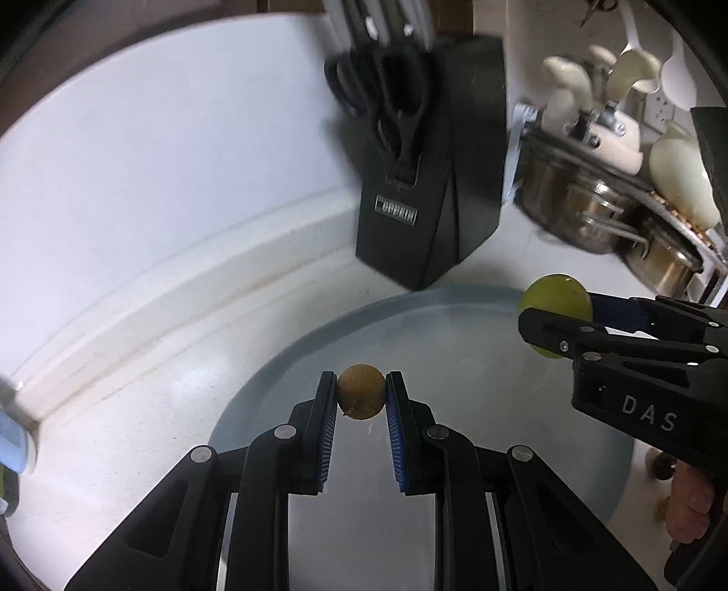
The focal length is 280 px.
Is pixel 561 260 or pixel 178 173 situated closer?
pixel 178 173

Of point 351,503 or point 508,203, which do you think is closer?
point 351,503

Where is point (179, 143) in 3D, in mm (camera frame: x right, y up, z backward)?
(-133, 122, -147)

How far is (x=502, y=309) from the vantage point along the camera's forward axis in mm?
212

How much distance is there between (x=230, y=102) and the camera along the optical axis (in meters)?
0.150

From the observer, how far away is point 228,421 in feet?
0.470

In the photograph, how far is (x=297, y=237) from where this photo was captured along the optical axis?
0.257 meters

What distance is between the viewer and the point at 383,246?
24.7 cm

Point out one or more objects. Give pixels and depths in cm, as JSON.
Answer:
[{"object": "grey plate", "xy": [478, 328], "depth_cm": 20.8}]

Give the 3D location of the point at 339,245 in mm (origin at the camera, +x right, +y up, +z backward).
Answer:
(-22, 67, -293)

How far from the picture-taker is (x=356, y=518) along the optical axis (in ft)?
0.403

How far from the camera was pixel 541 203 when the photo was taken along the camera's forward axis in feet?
1.065

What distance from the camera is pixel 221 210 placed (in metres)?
0.205

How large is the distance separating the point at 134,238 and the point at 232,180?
95mm

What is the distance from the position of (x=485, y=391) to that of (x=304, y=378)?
0.124 metres

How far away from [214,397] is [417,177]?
0.222 meters

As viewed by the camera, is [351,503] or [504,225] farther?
[504,225]

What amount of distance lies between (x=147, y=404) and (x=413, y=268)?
0.255 metres
